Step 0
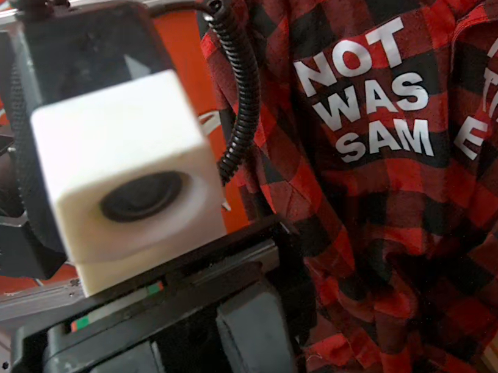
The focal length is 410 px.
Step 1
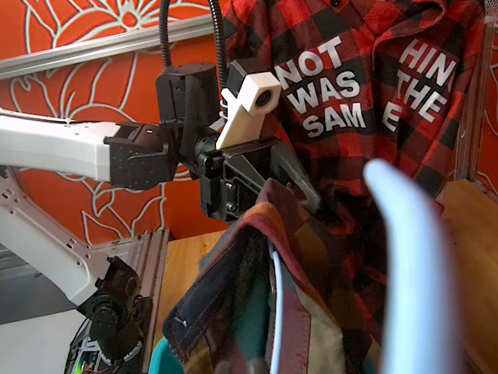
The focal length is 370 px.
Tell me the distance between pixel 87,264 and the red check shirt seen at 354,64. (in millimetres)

approx. 463 mm

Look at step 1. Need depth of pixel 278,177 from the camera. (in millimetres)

approx. 377 mm

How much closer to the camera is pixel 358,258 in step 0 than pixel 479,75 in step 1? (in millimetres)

363 mm

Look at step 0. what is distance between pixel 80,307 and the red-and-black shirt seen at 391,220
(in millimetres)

approx. 364 mm

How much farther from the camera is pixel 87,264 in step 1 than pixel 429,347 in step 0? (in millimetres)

78 mm

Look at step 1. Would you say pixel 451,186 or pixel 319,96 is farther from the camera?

pixel 451,186

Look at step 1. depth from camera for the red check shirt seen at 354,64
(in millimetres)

approx. 504 mm

